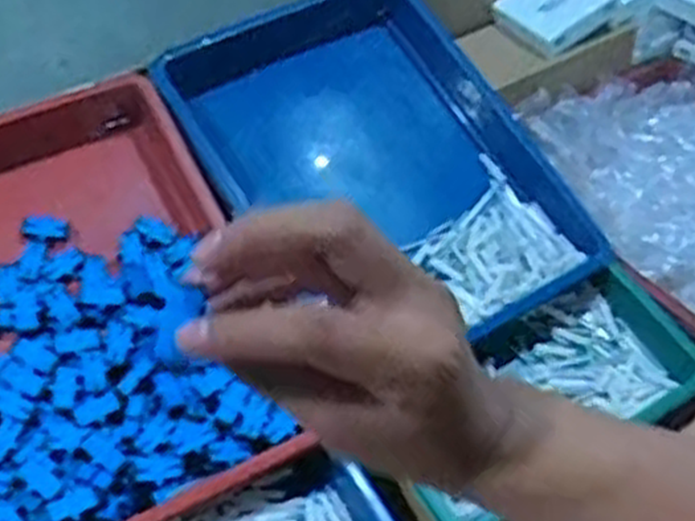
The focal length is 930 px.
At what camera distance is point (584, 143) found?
31.96 inches

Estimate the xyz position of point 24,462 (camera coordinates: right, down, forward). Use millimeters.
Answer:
(-200, 125, 582)

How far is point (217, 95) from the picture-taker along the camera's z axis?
740 millimetres

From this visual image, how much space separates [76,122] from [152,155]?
5.9 cm

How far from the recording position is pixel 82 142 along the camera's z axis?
68.6cm

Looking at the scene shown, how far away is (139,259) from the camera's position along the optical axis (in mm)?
660

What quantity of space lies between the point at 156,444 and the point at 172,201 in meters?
0.187

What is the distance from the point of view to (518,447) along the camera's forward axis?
38.7cm

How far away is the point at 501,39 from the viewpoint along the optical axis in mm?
871

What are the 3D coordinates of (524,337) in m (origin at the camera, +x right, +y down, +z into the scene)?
(0.134, 0.058, 0.700)

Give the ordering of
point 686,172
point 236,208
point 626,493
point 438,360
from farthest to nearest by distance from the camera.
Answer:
point 686,172, point 236,208, point 626,493, point 438,360

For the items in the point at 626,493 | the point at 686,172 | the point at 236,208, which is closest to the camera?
the point at 626,493

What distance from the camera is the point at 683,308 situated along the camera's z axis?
0.668m

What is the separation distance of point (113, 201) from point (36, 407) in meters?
0.169

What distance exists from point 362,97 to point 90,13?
1928 millimetres

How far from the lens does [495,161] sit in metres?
0.744

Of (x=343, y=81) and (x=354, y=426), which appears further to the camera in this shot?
(x=343, y=81)

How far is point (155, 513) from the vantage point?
1.879 feet

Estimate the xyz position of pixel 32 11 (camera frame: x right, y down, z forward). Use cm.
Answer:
(-83.6, -66.3, 249.2)

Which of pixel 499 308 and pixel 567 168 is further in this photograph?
pixel 567 168

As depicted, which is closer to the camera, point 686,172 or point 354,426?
point 354,426

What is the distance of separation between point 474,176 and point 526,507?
396 millimetres

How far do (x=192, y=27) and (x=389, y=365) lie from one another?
2.237 meters
